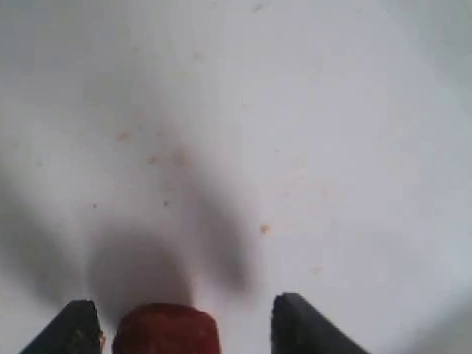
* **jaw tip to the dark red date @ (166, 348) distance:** 0.6 centimeters
